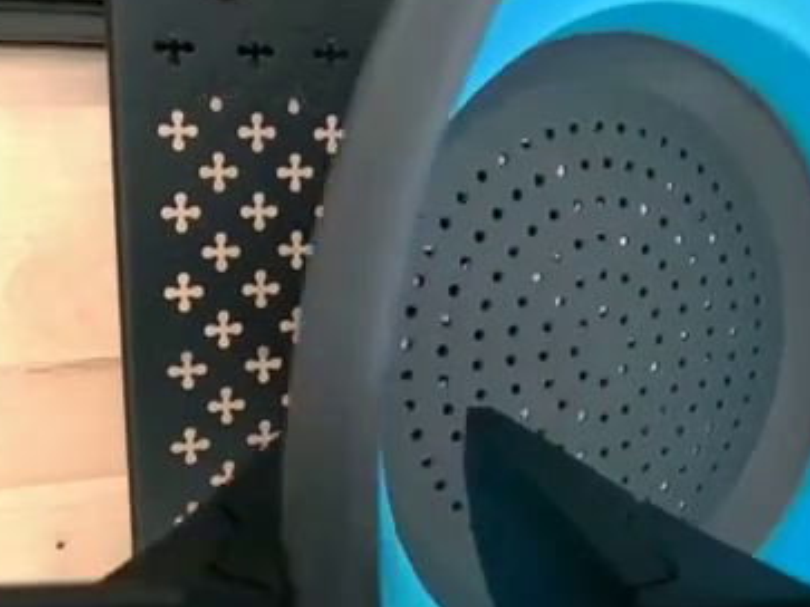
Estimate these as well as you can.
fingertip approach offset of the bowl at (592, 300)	6 centimeters
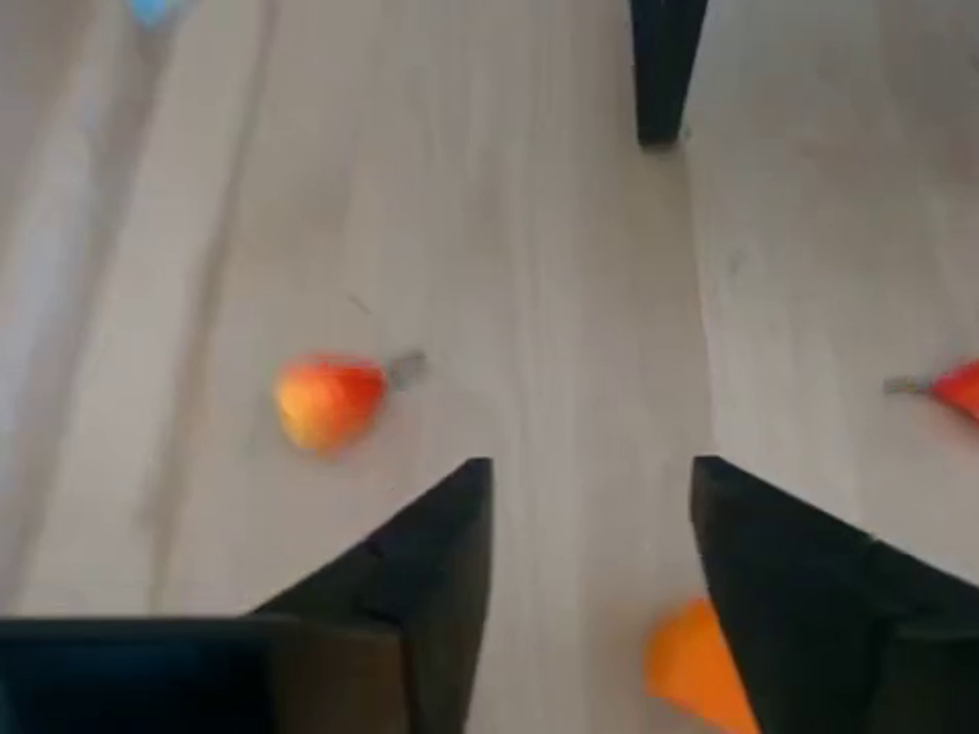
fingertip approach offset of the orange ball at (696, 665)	4 centimeters
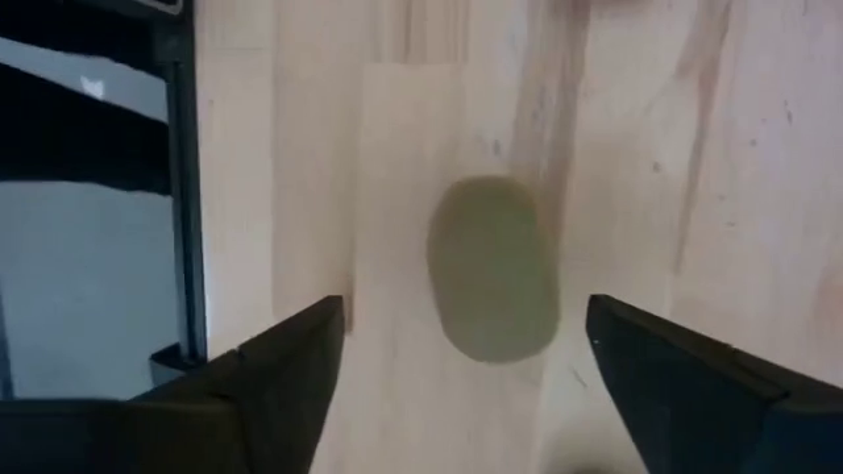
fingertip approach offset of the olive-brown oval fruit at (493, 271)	8 centimeters
